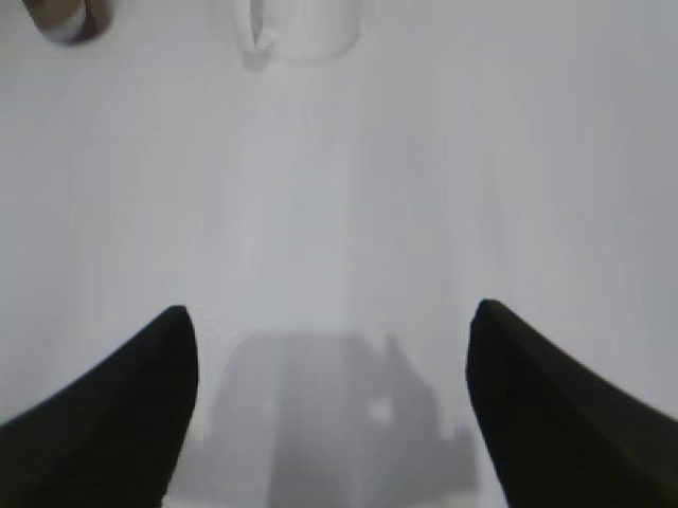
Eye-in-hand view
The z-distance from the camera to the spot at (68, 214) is 11.6in.
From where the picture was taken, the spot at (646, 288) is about 10.5in away.
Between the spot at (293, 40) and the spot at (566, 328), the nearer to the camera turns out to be the spot at (566, 328).
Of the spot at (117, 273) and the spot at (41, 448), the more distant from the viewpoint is the spot at (117, 273).
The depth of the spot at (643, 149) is 12.5in.
